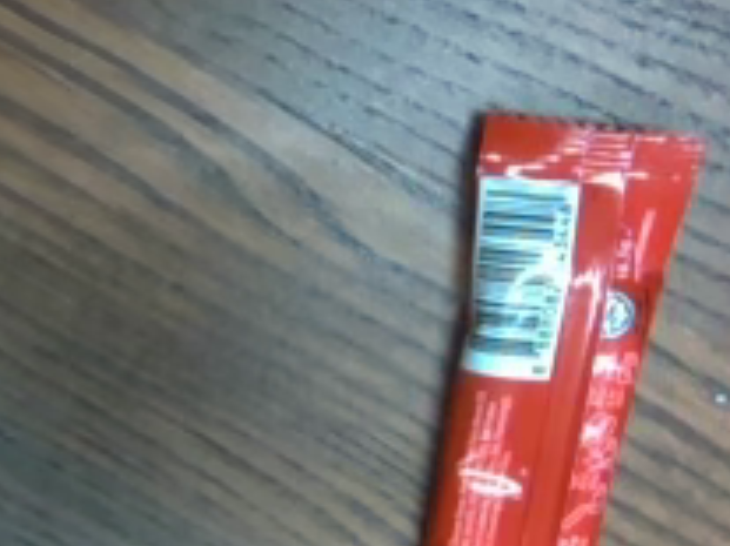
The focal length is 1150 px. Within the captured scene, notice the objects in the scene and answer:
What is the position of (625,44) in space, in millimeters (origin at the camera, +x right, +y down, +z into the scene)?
(40, -37, 206)

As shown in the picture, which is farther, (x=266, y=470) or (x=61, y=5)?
(x=266, y=470)

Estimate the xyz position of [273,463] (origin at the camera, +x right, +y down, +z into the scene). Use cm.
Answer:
(-1.7, 3.5, 20.9)

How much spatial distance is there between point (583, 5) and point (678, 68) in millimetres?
19

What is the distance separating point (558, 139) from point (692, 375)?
51 mm

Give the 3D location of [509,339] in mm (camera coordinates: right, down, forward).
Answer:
(23, 12, 205)

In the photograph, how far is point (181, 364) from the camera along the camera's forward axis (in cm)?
20.2

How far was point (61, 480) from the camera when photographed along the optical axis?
202 mm

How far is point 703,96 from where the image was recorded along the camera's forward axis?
21.1 centimetres

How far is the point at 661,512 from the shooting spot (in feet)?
0.739

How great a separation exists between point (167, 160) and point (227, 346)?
34 millimetres

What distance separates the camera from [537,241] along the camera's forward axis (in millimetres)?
204

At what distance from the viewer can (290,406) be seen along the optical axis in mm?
208

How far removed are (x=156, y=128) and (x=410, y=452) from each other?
0.074 m

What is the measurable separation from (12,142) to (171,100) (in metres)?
0.028

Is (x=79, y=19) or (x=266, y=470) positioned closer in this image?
(x=79, y=19)

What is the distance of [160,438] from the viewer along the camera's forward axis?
8.04 inches

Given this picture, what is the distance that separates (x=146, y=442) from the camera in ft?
0.669

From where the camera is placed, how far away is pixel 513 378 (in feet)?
0.678

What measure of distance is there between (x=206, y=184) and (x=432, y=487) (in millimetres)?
69
